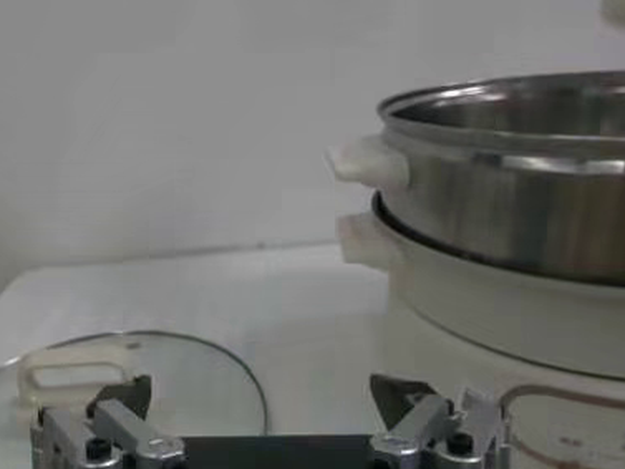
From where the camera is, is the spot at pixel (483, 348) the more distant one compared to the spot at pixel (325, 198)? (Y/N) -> N
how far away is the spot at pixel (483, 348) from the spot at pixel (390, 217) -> 10.2 cm
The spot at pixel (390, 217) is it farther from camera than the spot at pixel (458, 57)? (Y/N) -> N
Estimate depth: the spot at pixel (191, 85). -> 66.4 cm
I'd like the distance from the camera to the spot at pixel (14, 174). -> 66.8 cm
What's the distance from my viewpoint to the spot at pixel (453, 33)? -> 68.7 cm
